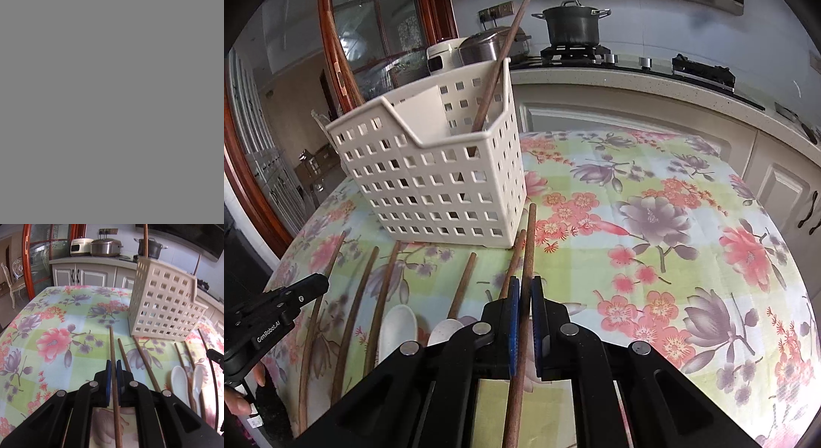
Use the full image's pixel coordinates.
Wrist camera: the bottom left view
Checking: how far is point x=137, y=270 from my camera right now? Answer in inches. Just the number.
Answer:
7.0
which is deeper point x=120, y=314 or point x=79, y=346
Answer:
point x=120, y=314
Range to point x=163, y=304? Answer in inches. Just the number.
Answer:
6.1
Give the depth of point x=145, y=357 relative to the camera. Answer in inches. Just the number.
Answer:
7.1
